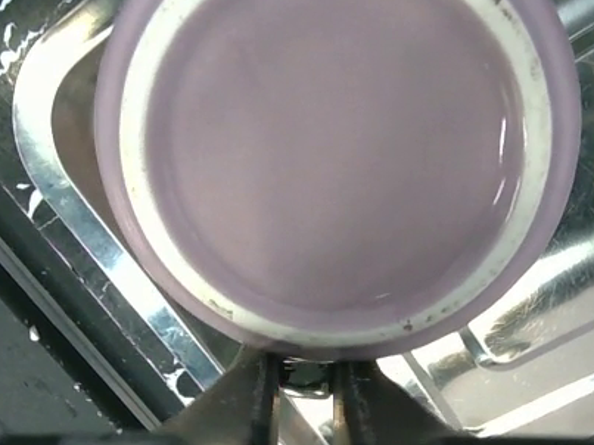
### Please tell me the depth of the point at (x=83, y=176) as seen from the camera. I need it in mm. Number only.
184

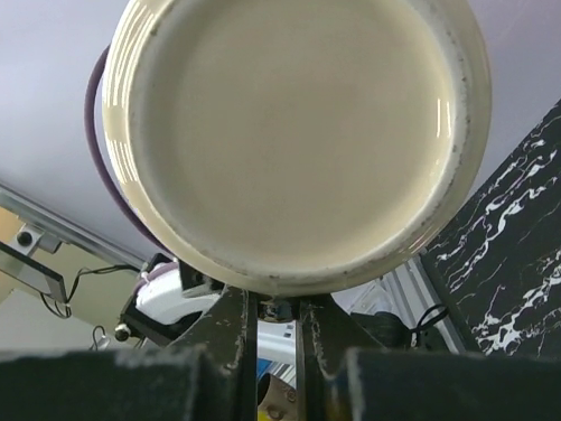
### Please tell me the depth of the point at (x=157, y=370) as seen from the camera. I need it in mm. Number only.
36

